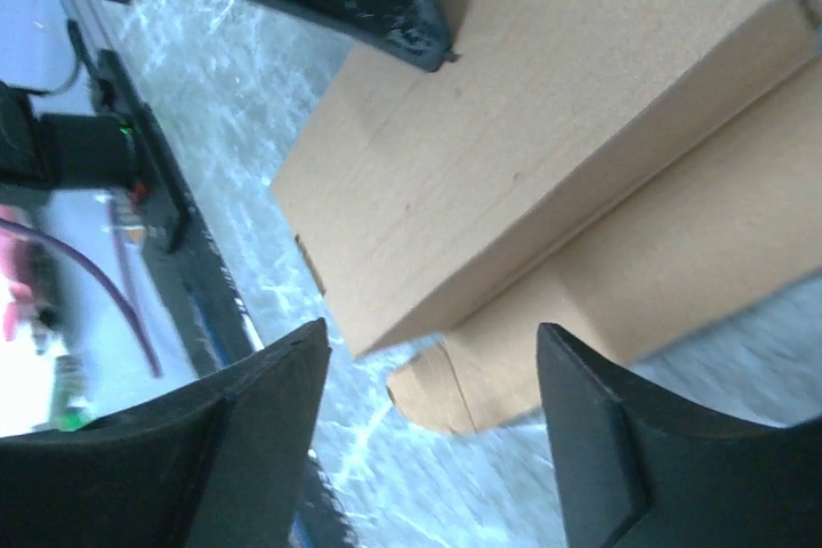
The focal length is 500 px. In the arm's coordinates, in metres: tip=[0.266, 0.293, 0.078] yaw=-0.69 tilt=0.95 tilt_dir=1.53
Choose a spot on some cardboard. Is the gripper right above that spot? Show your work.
Cardboard: pixel (800, 183)
Spot straight below the gripper: (541, 298)
Error right in the picture ≈ 0.080 m
Error up in the picture ≈ 0.044 m
Picture right, in the arm's axes = (cos(yaw), sin(yaw)) = (cos(-0.69), sin(-0.69)) = (0.771, -0.637)
Picture up, in the arm's axes = (-sin(yaw), cos(yaw)) = (0.637, 0.771)
Move = error right × picture right + error up × picture up = 0.080 × (0.771, -0.637) + 0.044 × (0.637, 0.771) = (0.090, -0.017) m
Target = tip + move = (0.266, 0.293) + (0.090, -0.017) = (0.356, 0.276) m
Length of the move = √(0.090² + (-0.017)²) = 0.092 m
Lined up (within 0.02 m)? 0.092 ≥ 0.02, so no
